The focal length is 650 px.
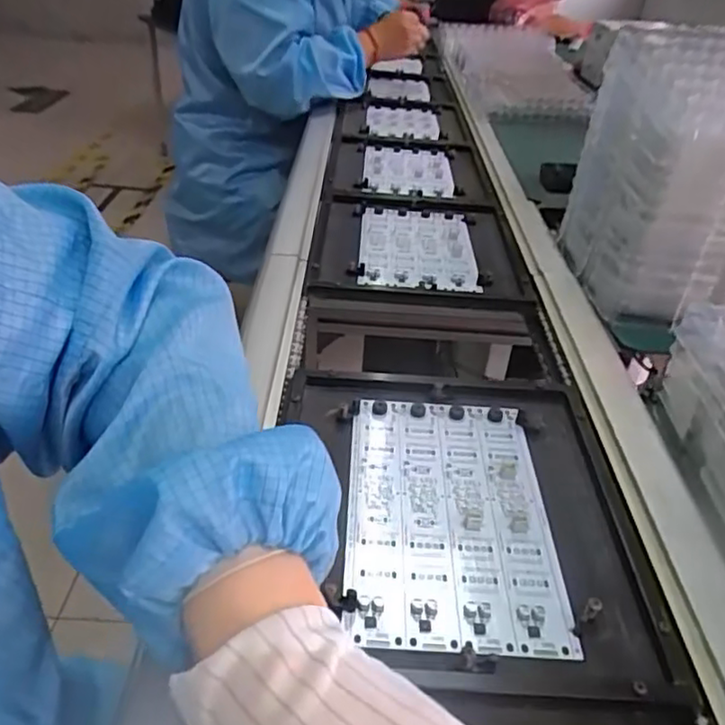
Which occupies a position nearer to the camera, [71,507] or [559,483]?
[71,507]

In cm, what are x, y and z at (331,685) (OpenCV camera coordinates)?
(-1.1, 11.2, 22.4)

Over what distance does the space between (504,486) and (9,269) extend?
1.084 feet

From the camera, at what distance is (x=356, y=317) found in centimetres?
93.7

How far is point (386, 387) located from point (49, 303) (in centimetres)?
29.5

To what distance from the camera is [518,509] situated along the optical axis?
0.436 meters

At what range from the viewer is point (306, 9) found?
3.500ft

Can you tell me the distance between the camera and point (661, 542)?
0.408 metres

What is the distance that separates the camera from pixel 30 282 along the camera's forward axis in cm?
28.2

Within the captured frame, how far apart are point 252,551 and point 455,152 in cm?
93.8

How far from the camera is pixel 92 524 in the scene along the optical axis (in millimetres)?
286

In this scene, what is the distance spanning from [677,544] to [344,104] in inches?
39.99

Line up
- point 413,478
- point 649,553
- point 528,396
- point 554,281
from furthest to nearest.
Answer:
point 554,281
point 528,396
point 413,478
point 649,553

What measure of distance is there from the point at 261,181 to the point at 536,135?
564 millimetres

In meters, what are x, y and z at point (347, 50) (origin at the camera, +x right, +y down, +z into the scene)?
(-0.027, -0.557, 1.162)

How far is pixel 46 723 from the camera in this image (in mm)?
302

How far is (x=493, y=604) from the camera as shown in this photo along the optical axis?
37.3 cm

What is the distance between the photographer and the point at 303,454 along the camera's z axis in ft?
0.900

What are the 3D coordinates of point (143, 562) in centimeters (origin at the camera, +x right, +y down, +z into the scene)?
(-8.0, 7.3, 23.8)

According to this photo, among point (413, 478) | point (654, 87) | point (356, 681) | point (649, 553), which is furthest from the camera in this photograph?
point (654, 87)

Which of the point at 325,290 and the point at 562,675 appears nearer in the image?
the point at 562,675

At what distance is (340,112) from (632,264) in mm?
755

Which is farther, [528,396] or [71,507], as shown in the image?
[528,396]
